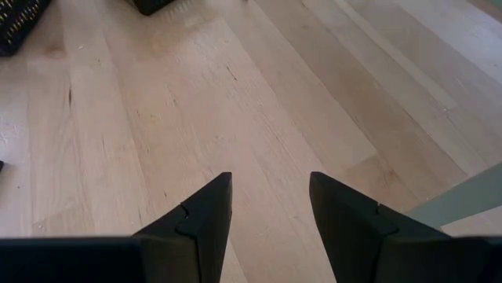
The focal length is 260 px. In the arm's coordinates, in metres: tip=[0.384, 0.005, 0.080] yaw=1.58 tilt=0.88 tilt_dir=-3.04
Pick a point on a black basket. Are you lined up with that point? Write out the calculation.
Black basket: pixel (20, 20)
Spot straight below the gripper: (277, 226)
Offset right in the image ≈ -0.300 m
Offset up in the image ≈ 0.238 m
Image right, in the arm's axes = (cos(yaw), sin(yaw)) = (cos(1.58), sin(1.58)) = (-0.009, 1.000)
Image up, in the arm's axes = (-sin(yaw), cos(yaw)) = (-1.000, -0.009)
Move = offset right · image right + offset up · image up = -0.300 · (-0.009, 1.000) + 0.238 · (-1.000, -0.009) = (-0.235, -0.302) m
Target = tip + move = (0.384, 0.005) + (-0.235, -0.302) = (0.149, -0.297) m
Length of the move = √((-0.235)² + (-0.302)²) = 0.383 m
Lined up (within 0.02 m)? 0.383 ≥ 0.02, so no
